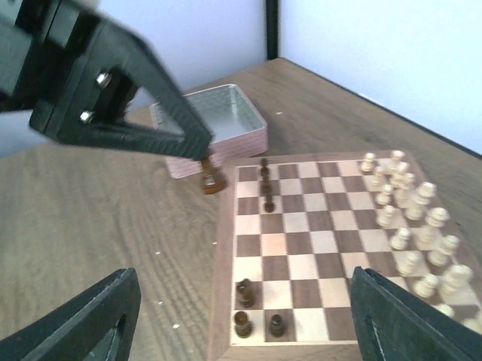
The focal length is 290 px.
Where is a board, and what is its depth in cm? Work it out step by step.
Location: (298, 252)
Endpoints: (215, 256), (472, 256)
Size in the image = 472 − 215 = 257 px
Real size ≈ 28.4 cm
Distance from the camera = focal length × real size ÷ size in the image = 290 × 28.4 ÷ 257 = 32.0 cm
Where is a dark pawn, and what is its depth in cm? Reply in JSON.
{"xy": [276, 325], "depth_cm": 26.3}
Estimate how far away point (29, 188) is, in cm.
49.8
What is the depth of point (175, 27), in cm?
66.2
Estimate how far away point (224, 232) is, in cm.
36.9
